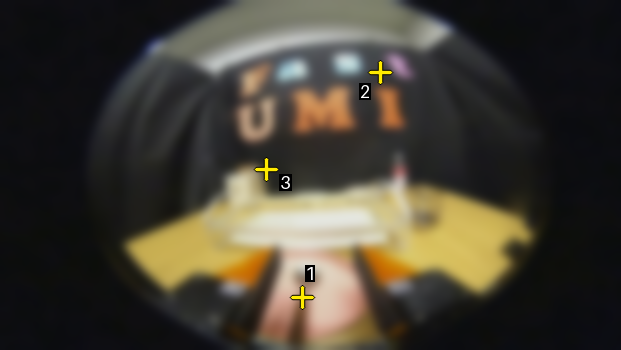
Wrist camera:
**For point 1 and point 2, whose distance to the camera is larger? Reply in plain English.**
Depth comparison of point 1 and point 2: the farther is point 2.

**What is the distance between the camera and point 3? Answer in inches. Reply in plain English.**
The camera is separated from point 3 by 36.2 inches.

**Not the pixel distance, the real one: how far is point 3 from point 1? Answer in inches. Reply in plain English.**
As the crow flies, point 3 to point 1 is 33.1 inches.

